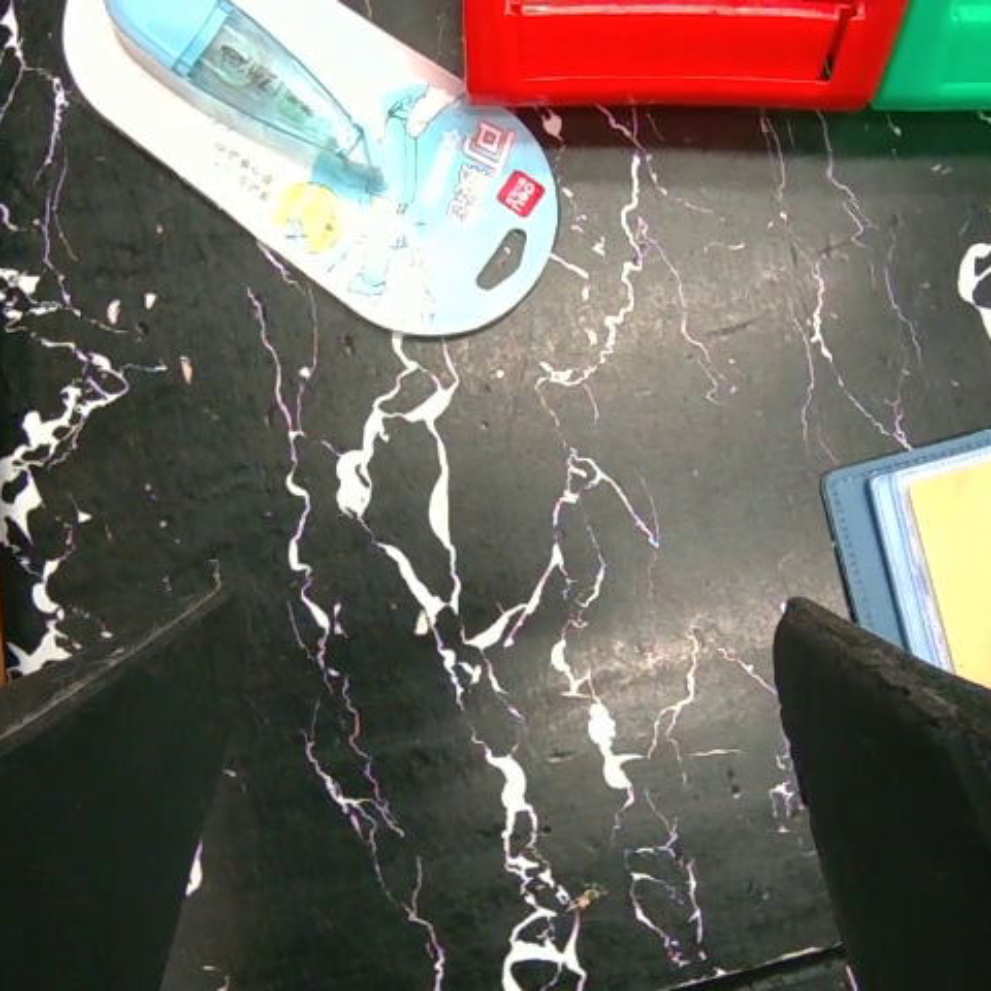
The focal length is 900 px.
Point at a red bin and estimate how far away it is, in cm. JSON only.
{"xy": [750, 52], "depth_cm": 24.6}
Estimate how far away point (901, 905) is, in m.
0.101
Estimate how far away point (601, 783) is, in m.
0.288
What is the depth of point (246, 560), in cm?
28.1
